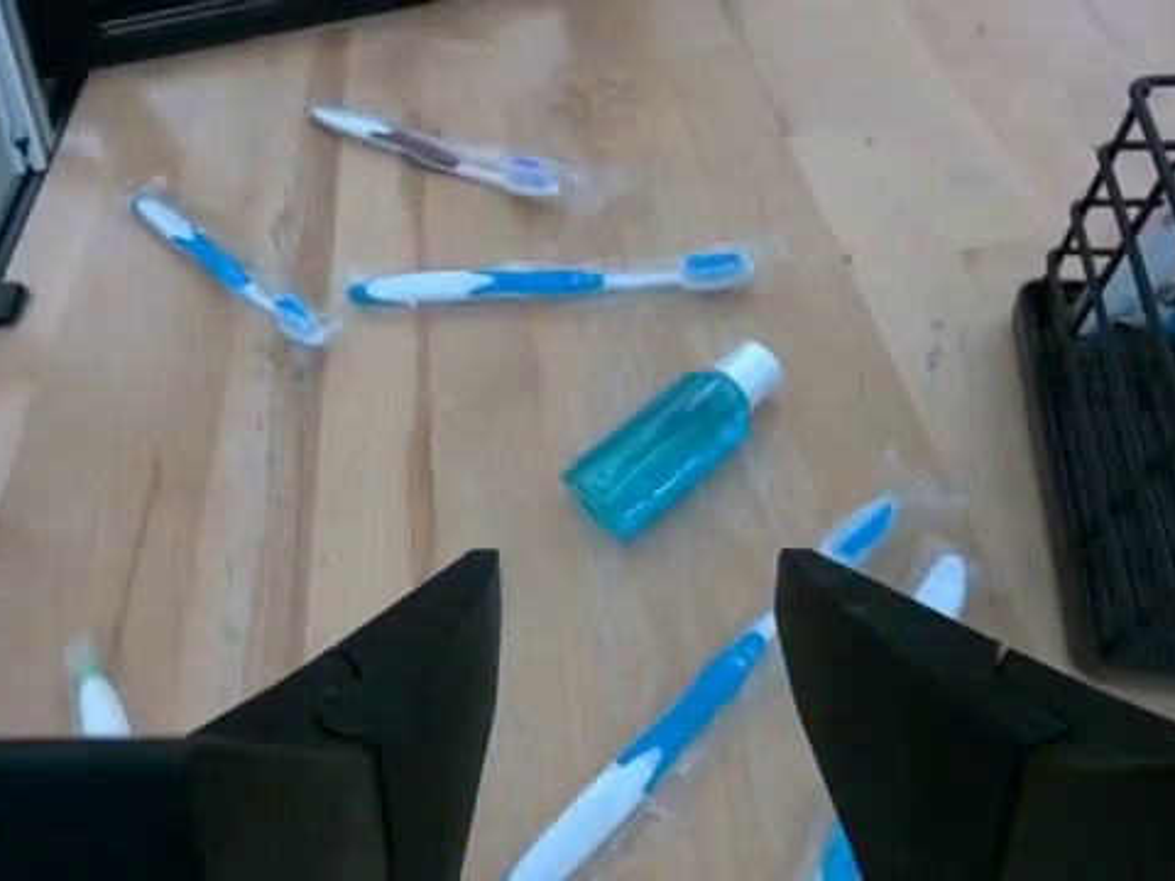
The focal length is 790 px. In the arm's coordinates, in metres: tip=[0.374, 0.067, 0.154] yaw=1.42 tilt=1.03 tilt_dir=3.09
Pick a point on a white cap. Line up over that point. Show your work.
White cap: pixel (750, 365)
Where the gripper would land: (688, 824)
Gap right in the image ~ 0.039 m
Gap up in the image ~ 0.150 m
Image right, in the arm's axes = (cos(yaw), sin(yaw)) = (cos(1.42), sin(1.42)) = (0.150, 0.989)
Image up, in the arm's axes = (-sin(yaw), cos(yaw)) = (-0.989, 0.150)
Move = gap right * image right + gap up * image up = 0.039 * (0.150, 0.989) + 0.150 * (-0.989, 0.150) = (-0.142, 0.061) m
New position = tip + move = (0.374, 0.067) + (-0.142, 0.061) = (0.232, 0.128) m
Length of the move = sqrt((-0.142)**2 + 0.061**2) = 0.155 m
Lined up already (within 0.02 m)? 0.155 >= 0.02, so no
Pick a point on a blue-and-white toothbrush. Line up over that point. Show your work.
Blue-and-white toothbrush: pixel (713, 270)
Where the gripper would land: (688, 824)
Gap right in the image ~ 0.032 m
Gap up in the image ~ 0.209 m
Image right, in the arm's axes = (cos(yaw), sin(yaw)) = (cos(1.42), sin(1.42)) = (0.150, 0.989)
Image up, in the arm's axes = (-sin(yaw), cos(yaw)) = (-0.989, 0.150)
Move = gap right * image right + gap up * image up = 0.032 * (0.150, 0.989) + 0.209 * (-0.989, 0.150) = (-0.202, 0.063) m
New position = tip + move = (0.374, 0.067) + (-0.202, 0.063) = (0.172, 0.130) m
Length of the move = sqrt((-0.202)**2 + 0.063**2) = 0.212 m
Lined up already (within 0.02 m)? 0.212 >= 0.02, so no
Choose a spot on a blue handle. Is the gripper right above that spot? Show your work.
Blue handle: pixel (669, 735)
Where the gripper would land: (688, 824)
Gap right in the image ~ -0.004 m
Gap up in the image ~ 0.024 m
Image right, in the arm's axes = (cos(yaw), sin(yaw)) = (cos(1.42), sin(1.42)) = (0.150, 0.989)
Image up, in the arm's axes = (-sin(yaw), cos(yaw)) = (-0.989, 0.150)
Move = gap right * image right + gap up * image up = -0.004 * (0.150, 0.989) + 0.024 * (-0.989, 0.150) = (-0.024, 0.000) m
New position = tip + move = (0.374, 0.067) + (-0.024, 0.000) = (0.350, 0.067) m
Length of the move = sqrt((-0.024)**2 + 0.000**2) = 0.024 m
Lined up (within 0.02 m)? 0.024 >= 0.02, so no
